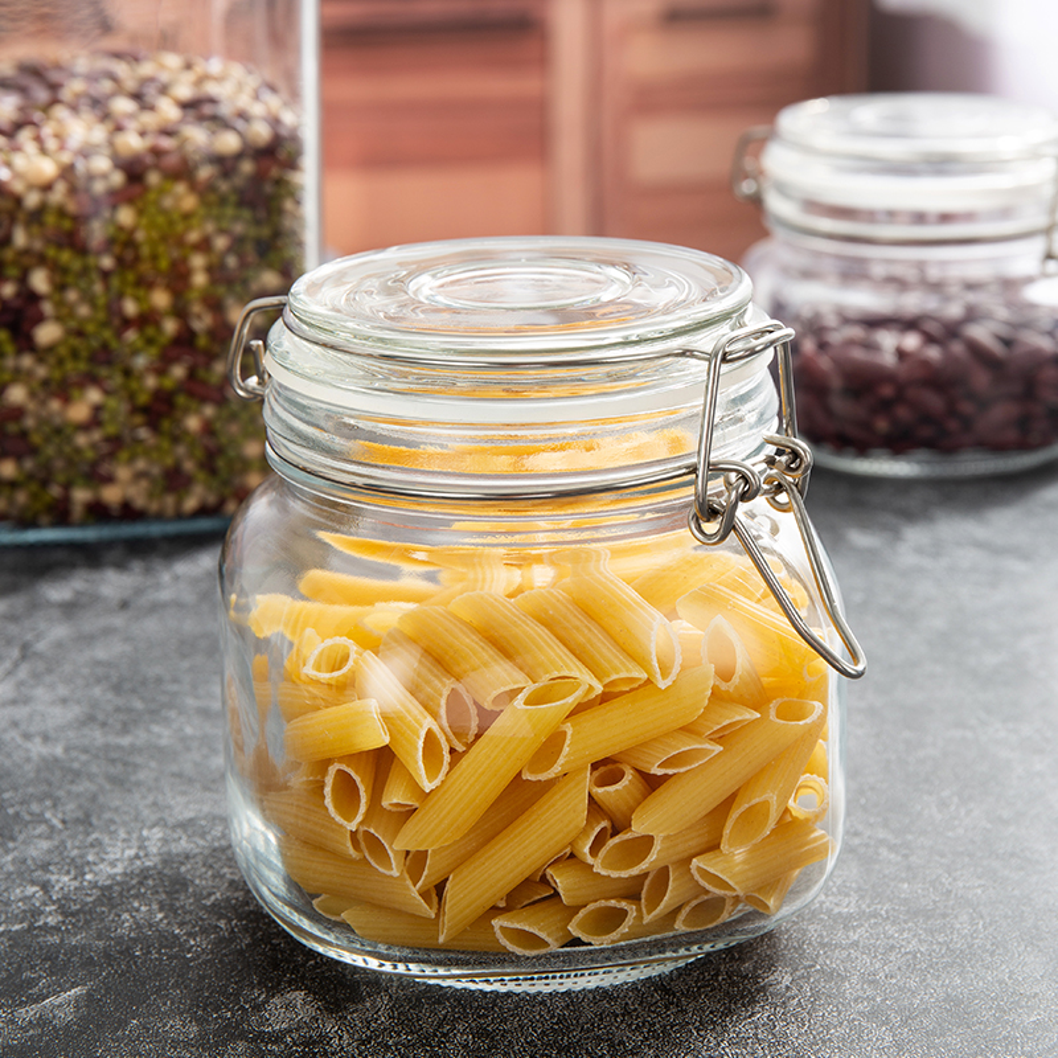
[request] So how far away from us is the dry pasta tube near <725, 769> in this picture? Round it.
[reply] 40 centimetres
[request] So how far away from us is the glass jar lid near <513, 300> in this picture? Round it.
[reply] 42 centimetres
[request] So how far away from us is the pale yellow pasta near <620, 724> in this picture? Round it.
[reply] 39 centimetres
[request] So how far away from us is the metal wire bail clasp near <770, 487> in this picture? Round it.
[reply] 42 centimetres
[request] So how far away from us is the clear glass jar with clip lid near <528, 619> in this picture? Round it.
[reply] 39 centimetres
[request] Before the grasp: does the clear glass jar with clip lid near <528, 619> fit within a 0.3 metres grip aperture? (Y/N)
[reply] Y
